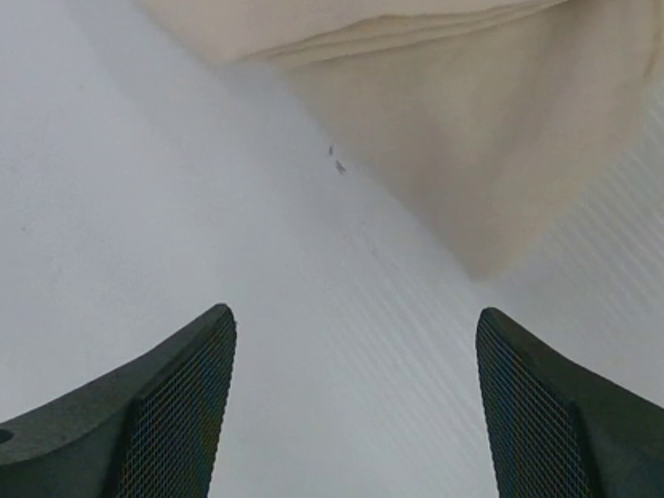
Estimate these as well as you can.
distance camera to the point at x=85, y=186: 12.6 in
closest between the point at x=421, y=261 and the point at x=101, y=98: The point at x=421, y=261
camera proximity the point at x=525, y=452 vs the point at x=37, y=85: The point at x=525, y=452
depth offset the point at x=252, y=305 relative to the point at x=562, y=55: 2.9 in
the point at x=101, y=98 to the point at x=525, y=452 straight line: 10.6 in
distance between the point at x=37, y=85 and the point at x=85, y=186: 2.2 in
